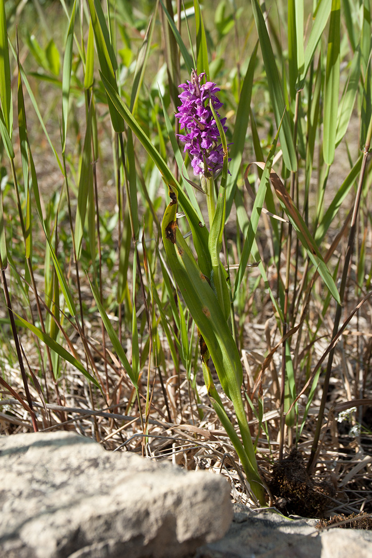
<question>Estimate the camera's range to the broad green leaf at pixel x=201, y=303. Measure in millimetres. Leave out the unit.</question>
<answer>401</answer>
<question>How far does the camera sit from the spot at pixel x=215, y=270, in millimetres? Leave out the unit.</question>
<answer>405</answer>
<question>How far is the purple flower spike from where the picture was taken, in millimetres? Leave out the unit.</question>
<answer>389</answer>
